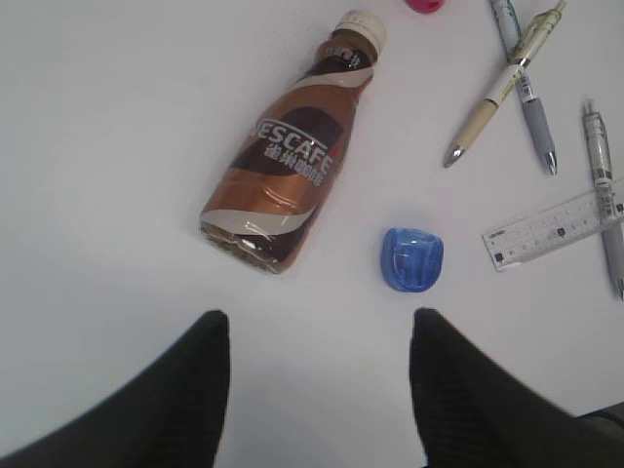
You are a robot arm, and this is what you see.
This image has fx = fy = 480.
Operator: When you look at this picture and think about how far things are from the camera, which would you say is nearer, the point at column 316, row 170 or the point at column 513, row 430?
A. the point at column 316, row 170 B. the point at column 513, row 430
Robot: B
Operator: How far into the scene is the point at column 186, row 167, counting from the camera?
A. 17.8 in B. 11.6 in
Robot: B
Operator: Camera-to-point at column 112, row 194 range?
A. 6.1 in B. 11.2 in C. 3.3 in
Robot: B
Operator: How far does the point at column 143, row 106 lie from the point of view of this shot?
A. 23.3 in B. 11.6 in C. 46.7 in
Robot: B
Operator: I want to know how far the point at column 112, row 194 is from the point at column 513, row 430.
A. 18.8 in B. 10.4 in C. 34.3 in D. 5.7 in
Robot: B
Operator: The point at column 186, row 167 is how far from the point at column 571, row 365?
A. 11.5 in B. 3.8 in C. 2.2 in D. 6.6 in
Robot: A
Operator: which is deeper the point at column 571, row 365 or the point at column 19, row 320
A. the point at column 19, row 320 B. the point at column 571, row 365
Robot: B
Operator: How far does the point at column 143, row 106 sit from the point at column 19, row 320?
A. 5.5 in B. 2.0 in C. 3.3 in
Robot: A
